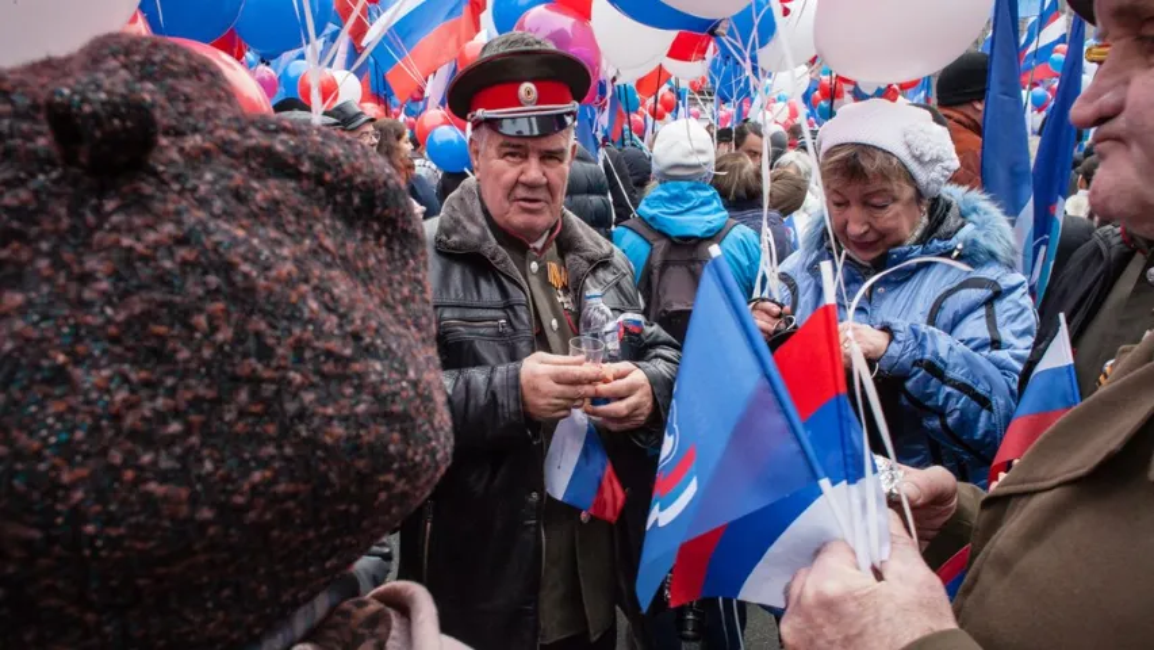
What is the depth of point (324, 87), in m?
5.738
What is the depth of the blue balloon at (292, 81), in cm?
750.0
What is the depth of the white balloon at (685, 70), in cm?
539.8
